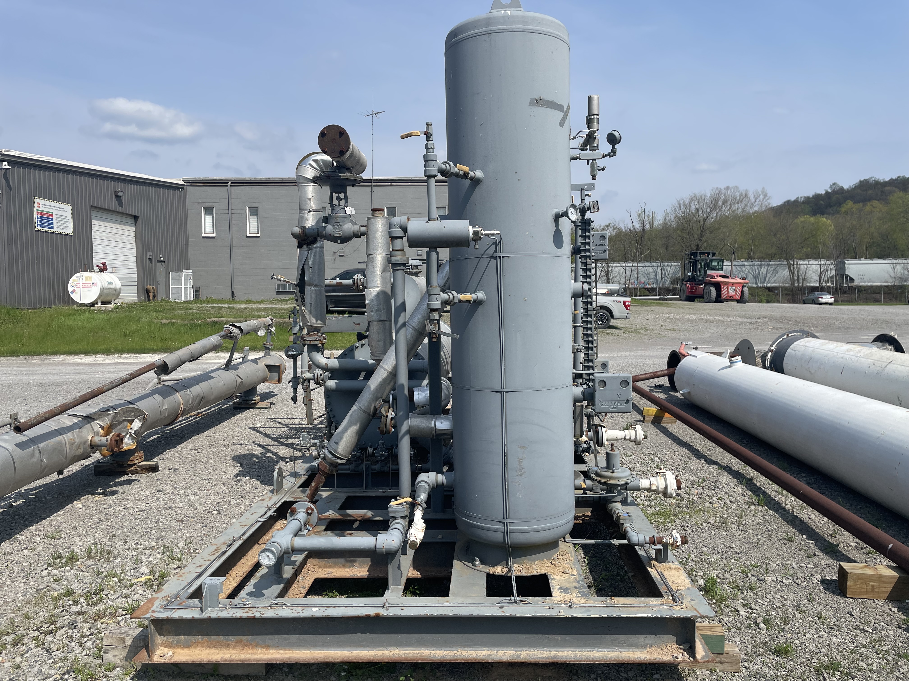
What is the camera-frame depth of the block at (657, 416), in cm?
830.0
